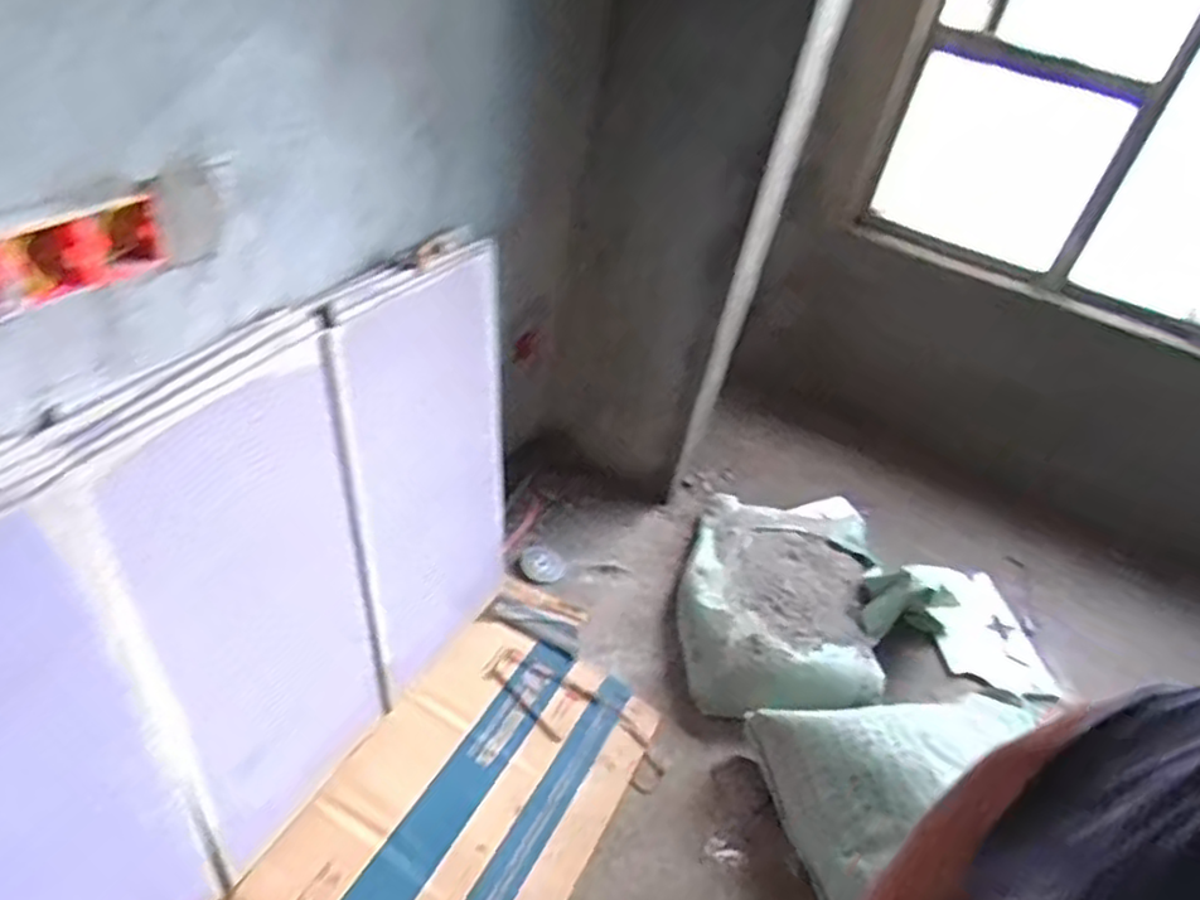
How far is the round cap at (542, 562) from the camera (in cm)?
196.2
